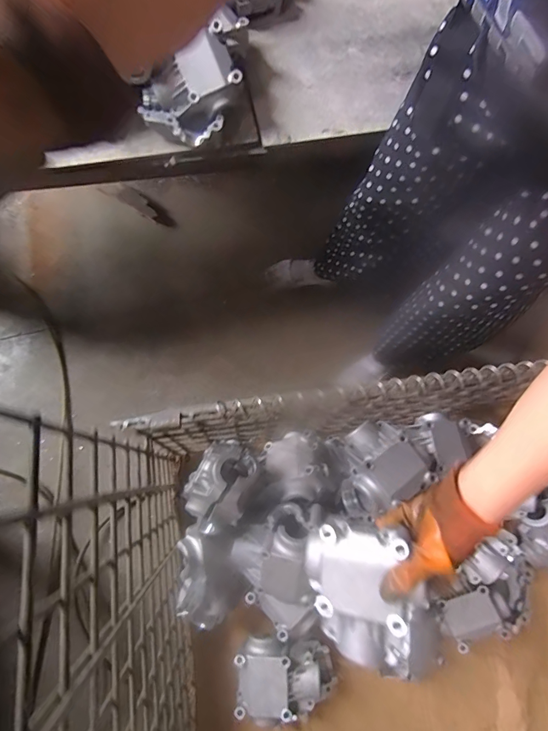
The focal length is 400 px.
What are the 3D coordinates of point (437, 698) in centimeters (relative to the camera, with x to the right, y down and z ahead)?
(31.2, 63.8, 75.7)

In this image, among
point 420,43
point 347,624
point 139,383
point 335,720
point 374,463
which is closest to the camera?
point 347,624

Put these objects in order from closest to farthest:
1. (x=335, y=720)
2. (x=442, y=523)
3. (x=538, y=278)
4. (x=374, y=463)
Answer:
(x=442, y=523) → (x=538, y=278) → (x=374, y=463) → (x=335, y=720)

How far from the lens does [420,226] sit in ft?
2.370

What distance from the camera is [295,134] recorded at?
741mm

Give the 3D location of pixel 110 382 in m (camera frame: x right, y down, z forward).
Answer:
(-0.422, 0.045, 1.020)

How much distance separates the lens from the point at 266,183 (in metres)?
1.075

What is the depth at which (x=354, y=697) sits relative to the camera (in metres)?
0.748

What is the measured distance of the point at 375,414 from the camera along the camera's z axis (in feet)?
2.297

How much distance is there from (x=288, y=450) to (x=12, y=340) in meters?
0.840

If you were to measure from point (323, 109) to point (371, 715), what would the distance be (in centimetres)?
115.3

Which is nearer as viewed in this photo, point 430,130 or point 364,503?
point 430,130

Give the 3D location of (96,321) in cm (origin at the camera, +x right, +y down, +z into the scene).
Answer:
(-47.3, -11.6, 105.5)

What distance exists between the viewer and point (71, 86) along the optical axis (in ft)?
0.505

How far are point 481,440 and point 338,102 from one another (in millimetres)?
732

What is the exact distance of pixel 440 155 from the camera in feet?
1.848

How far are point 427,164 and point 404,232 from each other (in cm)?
18.0

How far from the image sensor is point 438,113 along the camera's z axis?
0.519 m

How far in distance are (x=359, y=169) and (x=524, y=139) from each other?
628 millimetres

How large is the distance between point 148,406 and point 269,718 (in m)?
0.692

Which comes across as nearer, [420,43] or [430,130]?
[430,130]

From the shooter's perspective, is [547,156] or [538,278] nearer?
[547,156]

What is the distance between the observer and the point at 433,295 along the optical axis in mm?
671
